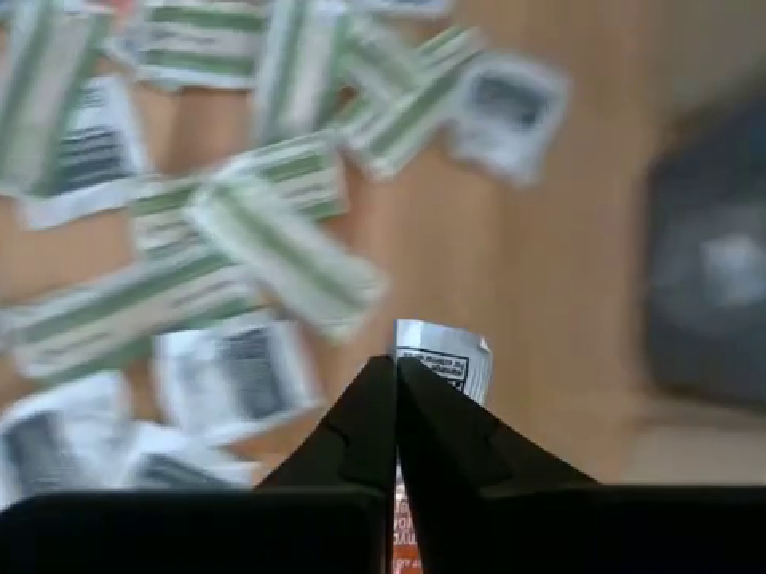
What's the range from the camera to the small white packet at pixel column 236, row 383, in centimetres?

20.3 centimetres

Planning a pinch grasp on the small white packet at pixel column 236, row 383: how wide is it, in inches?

2.4 inches

